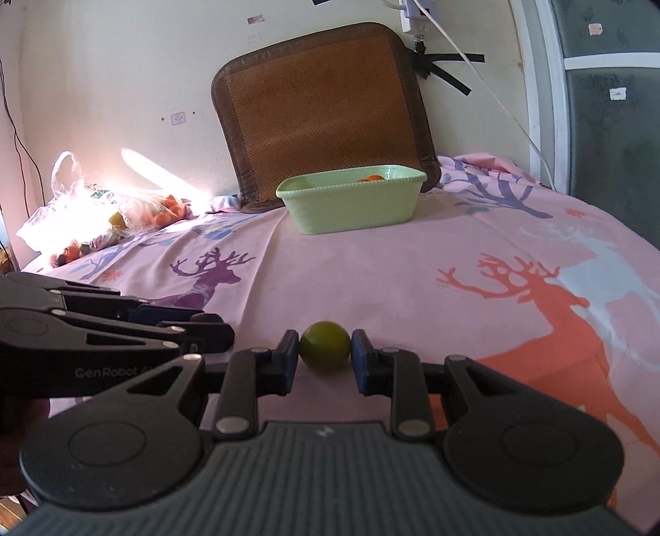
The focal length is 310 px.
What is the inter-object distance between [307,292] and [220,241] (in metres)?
0.188

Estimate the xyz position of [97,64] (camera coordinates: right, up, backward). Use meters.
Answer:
(-0.550, 0.487, -0.469)

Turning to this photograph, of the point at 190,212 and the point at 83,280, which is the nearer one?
the point at 83,280

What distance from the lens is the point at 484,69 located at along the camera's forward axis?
47.8 cm

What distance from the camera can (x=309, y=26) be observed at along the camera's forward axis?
18.28 inches

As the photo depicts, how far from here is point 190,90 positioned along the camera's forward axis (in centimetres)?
52.1

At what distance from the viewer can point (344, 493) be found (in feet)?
0.130

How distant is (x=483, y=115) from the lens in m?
0.523

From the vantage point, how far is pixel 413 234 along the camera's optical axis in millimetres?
305

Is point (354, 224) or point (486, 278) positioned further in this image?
point (354, 224)

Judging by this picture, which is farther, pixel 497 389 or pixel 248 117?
pixel 248 117

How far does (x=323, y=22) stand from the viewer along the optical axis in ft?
1.509

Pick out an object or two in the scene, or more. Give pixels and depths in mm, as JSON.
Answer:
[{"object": "green tomato", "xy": [325, 345], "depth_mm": 136}, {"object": "brown woven cushion", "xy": [326, 111], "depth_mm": 525}]

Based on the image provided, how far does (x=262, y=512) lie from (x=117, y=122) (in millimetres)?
787

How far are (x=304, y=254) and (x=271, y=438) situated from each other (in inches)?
9.84

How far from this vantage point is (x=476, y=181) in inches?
18.82

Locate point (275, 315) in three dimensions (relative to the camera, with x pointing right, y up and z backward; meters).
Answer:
(-0.033, -0.034, -0.210)

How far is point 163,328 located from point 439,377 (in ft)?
0.410
